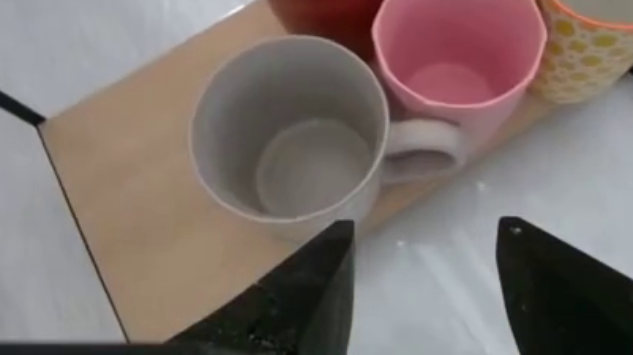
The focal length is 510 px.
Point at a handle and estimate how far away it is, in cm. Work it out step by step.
Location: (426, 147)
Opposite edges: (385, 150), (464, 150)
Size in pixels = 464 − 385 = 79 px
Real size ≈ 4.0 cm
Depth = focal length × real size / size in pixels = 510 × 4.0 / 79 = 25.8 cm
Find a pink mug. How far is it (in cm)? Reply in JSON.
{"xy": [458, 24], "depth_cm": 30.8}
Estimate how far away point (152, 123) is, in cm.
36.0
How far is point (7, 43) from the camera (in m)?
0.45
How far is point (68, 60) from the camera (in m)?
0.44
